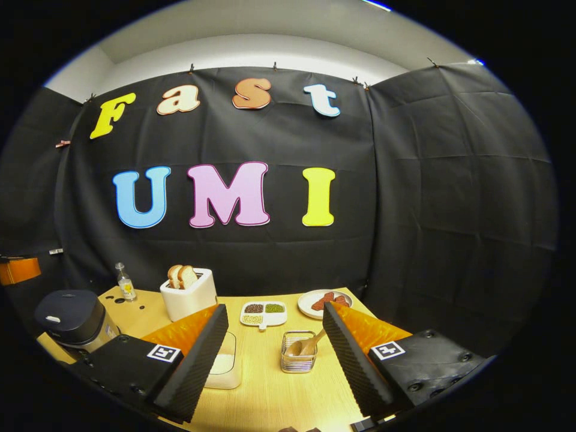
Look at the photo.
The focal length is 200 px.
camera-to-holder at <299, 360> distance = 31.2 cm
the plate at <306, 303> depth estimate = 67.6 cm
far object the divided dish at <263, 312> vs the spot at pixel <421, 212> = the spot at pixel <421, 212>
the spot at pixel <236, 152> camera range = 83.0 cm
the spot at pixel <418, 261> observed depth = 76.7 cm
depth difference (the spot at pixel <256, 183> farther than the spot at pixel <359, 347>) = 79.1 cm
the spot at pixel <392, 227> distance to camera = 94.3 cm
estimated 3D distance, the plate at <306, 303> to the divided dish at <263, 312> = 17.3 cm
